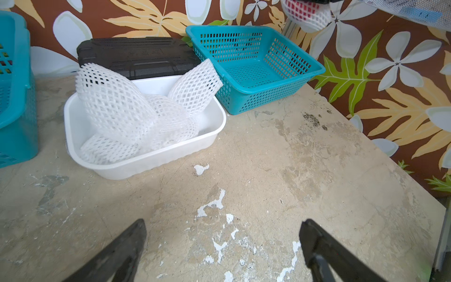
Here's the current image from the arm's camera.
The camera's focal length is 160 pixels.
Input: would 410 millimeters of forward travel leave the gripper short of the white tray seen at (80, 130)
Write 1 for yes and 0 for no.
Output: 0
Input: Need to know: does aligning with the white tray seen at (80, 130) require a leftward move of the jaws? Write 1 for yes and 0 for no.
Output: 1
